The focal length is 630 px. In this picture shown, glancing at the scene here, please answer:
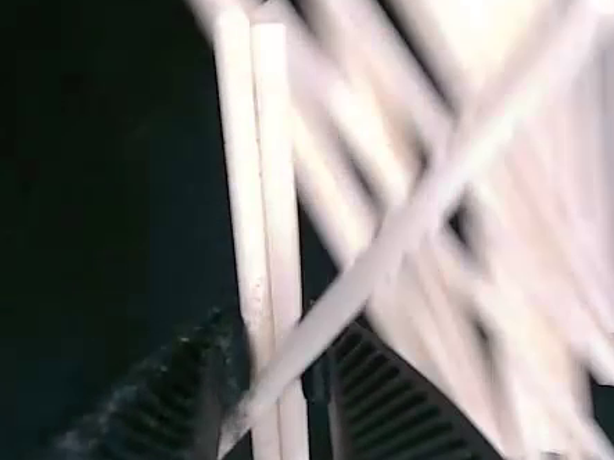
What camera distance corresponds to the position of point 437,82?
0.614ft

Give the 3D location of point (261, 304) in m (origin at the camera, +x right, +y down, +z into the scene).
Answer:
(-0.009, 0.015, 0.126)

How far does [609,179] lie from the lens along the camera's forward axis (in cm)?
18.4

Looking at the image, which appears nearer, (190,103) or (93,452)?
(93,452)

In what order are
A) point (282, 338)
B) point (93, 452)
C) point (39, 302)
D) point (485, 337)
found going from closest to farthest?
point (93, 452) < point (282, 338) < point (39, 302) < point (485, 337)

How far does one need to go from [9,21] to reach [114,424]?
0.358 feet

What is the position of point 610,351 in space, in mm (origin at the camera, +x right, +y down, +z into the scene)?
(108, 43, 223)

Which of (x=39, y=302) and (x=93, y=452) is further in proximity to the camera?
(x=39, y=302)

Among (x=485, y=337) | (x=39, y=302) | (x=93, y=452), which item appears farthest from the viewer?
(x=485, y=337)

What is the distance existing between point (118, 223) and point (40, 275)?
0.078 feet

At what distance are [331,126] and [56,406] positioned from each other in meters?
0.109

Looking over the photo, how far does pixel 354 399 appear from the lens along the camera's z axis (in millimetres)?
105

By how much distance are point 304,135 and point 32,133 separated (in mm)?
71

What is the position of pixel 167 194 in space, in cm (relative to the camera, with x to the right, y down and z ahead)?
(-3.8, -1.0, 17.3)

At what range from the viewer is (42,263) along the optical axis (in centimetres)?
16.7

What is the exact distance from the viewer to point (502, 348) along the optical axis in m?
0.209

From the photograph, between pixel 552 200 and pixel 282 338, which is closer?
pixel 282 338

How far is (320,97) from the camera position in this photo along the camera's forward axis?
179 mm

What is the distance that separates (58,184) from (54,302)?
0.031m

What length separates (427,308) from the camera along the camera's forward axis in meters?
0.197

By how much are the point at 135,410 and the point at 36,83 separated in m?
0.098

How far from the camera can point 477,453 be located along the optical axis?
0.288ft

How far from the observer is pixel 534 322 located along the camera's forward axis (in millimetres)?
211
